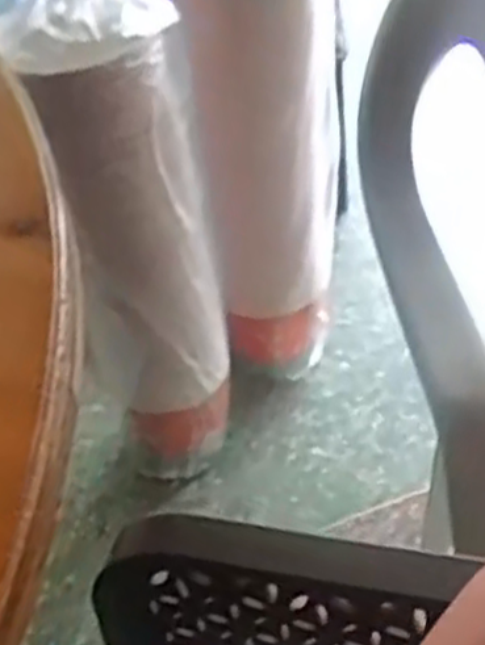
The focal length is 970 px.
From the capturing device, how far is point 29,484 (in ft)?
1.190

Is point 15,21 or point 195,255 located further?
point 195,255

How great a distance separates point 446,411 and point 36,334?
0.259 meters

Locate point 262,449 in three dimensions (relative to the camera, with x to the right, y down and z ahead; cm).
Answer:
(2.8, 18.0, 136.2)

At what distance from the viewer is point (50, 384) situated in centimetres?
40.3

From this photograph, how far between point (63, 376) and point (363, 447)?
946 millimetres

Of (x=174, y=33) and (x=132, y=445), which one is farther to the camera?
(x=132, y=445)

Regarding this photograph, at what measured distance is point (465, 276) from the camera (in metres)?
1.007

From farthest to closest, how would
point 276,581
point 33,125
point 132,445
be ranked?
point 132,445, point 33,125, point 276,581

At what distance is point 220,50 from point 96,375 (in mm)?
497

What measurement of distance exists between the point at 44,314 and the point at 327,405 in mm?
1002

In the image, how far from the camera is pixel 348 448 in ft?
4.327

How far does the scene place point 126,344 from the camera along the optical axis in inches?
44.82

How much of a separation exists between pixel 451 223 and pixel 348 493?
0.445 meters

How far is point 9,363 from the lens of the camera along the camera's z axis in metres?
0.410

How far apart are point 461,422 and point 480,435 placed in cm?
1.6

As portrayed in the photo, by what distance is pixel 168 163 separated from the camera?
1.007 m

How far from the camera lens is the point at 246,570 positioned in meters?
0.437

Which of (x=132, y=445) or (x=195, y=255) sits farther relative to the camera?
(x=132, y=445)

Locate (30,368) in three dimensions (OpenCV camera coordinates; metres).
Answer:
(-0.087, 0.020, 0.408)

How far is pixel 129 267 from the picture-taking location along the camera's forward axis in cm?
106.8

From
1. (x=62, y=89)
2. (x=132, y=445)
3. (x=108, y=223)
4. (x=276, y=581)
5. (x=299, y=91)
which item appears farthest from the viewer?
(x=132, y=445)

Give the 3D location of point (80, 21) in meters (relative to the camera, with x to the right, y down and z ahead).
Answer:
(-0.140, -0.260, 0.907)
